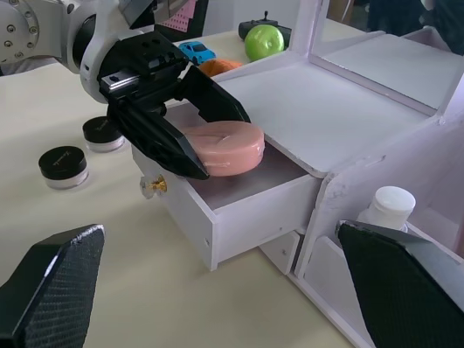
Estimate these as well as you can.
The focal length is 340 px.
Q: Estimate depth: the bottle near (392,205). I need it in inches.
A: It's 8.0 in away.
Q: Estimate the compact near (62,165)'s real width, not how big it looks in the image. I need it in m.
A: Around 0.050 m across.
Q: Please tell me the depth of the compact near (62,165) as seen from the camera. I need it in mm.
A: I'd say 390 mm.
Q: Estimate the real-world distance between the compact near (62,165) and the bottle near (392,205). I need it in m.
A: Just about 0.329 m.
